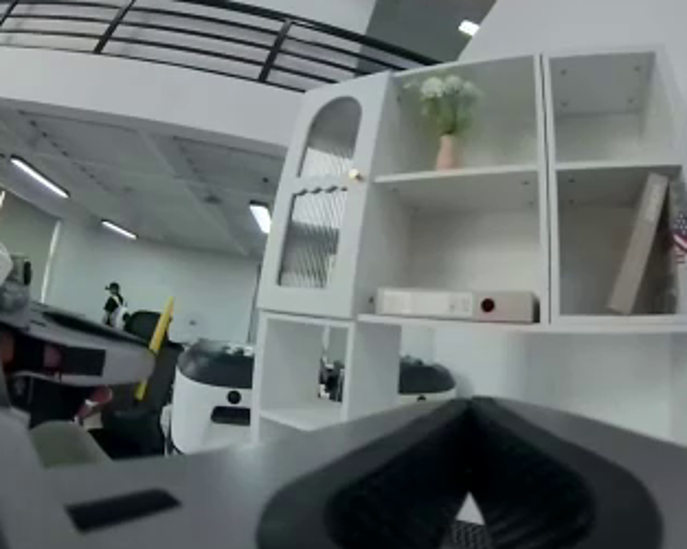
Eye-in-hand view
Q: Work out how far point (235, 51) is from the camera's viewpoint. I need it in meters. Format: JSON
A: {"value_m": 2.52}
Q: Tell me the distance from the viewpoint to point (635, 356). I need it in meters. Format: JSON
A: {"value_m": 0.65}
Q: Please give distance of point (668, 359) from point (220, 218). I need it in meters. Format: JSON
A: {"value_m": 4.62}
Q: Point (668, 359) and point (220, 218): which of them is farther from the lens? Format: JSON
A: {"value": "point (220, 218)"}
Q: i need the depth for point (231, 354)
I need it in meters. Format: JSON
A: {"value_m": 1.42}
